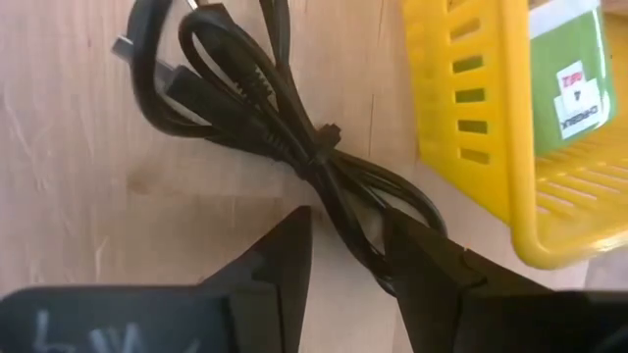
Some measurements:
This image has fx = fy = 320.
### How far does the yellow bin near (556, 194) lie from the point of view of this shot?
Around 8 centimeters.

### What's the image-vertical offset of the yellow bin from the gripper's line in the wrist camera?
You need 2 centimeters up.

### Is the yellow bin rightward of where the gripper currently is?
Yes

